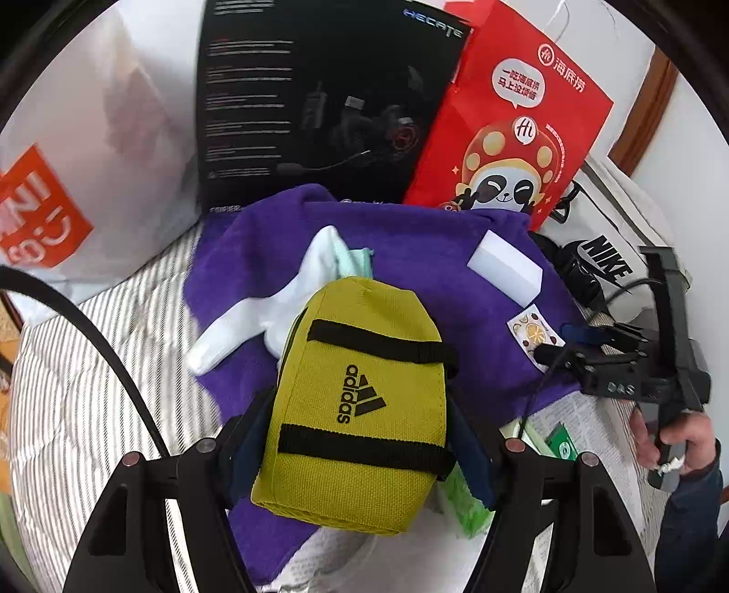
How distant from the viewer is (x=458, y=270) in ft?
0.883

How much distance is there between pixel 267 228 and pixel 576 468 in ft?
0.773

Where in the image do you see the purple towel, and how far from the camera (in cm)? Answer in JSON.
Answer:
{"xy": [410, 255], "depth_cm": 26.3}

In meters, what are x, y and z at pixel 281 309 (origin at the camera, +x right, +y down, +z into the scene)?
(-0.048, -0.005, 0.165)

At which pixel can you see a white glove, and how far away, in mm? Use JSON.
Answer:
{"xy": [254, 314], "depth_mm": 149}

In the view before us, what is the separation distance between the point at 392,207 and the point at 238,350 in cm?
18.9

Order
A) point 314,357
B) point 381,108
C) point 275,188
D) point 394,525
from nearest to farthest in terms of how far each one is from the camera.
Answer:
point 394,525, point 314,357, point 381,108, point 275,188

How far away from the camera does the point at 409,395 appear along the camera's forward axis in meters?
0.100

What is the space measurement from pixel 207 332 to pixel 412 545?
0.174 meters

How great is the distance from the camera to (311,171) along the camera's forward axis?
0.736 ft

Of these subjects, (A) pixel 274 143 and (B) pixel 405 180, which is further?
(B) pixel 405 180

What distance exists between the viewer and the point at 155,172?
0.488 feet

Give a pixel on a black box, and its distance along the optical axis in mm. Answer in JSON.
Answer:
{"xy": [319, 105], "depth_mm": 173}

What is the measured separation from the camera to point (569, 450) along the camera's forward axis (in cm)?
17.9

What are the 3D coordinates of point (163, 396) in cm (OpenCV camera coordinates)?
(-12.9, 5.2, 14.6)

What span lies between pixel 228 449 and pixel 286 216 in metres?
0.187

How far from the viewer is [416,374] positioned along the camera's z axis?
0.349ft

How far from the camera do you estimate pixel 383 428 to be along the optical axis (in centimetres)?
9.1

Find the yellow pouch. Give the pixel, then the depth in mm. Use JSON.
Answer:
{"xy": [360, 411], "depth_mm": 93}

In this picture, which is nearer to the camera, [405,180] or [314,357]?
[314,357]

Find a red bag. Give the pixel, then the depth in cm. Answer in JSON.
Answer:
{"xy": [515, 128], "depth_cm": 20.7}

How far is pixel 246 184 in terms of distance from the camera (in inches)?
8.46
